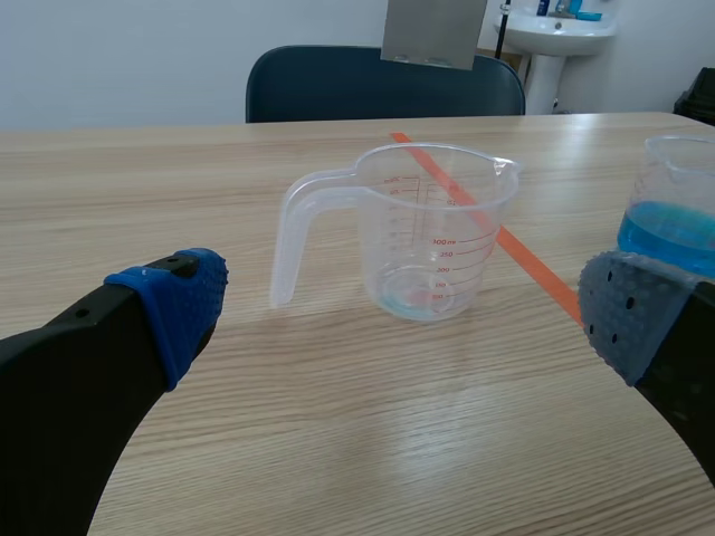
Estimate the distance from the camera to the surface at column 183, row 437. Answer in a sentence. It's about 0.195 m away.
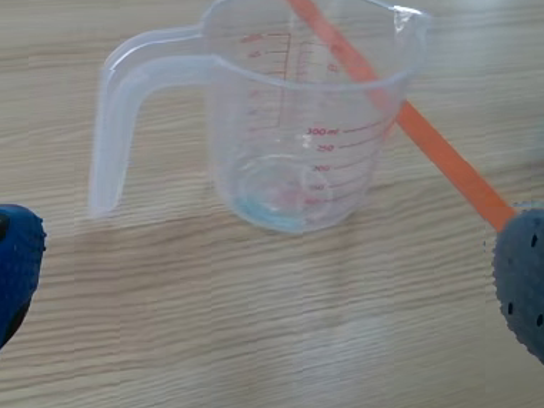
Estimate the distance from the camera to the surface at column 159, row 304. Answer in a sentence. It's about 0.223 m away.
